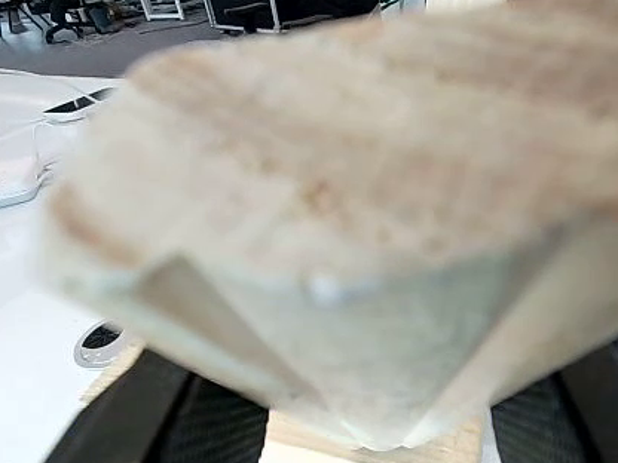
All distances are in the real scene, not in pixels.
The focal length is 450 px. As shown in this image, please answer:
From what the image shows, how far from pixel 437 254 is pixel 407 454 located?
204mm

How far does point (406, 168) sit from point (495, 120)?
11mm

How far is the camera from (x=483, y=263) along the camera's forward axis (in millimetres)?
43

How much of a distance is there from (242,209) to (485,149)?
0.027m

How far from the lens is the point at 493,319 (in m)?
0.049

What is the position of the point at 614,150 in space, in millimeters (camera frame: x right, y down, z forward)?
(31, -8, 43)

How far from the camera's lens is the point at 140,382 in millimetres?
66

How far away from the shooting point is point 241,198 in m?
0.052

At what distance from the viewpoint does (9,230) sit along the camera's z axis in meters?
0.550

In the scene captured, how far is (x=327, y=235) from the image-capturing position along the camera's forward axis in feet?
0.155

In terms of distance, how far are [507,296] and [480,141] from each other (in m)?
0.017

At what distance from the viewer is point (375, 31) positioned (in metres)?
0.056

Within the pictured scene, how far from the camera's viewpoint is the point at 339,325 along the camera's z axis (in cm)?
5.0

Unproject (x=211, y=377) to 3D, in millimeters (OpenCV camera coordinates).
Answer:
(-14, 21, 67)

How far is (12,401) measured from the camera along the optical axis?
0.333 metres

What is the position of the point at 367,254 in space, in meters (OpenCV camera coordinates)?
(0.006, 0.002, 0.045)

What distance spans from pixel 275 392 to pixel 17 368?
1.204 feet

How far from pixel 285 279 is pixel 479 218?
0.068 ft
